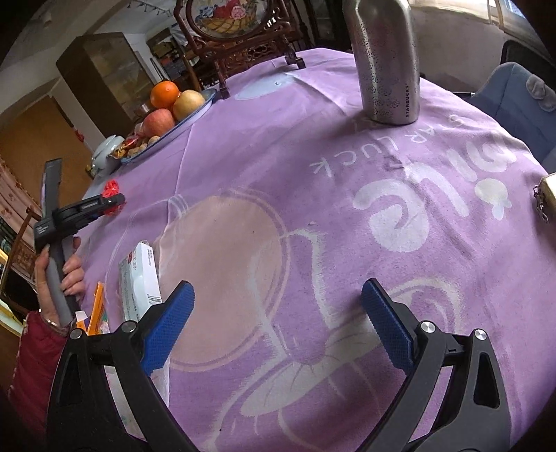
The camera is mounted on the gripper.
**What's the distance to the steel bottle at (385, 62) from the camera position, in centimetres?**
14.5

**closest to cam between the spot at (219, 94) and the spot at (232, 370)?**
spot at (232, 370)

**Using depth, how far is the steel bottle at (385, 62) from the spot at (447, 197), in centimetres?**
13.9

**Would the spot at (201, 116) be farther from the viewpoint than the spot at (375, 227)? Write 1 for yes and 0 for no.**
1

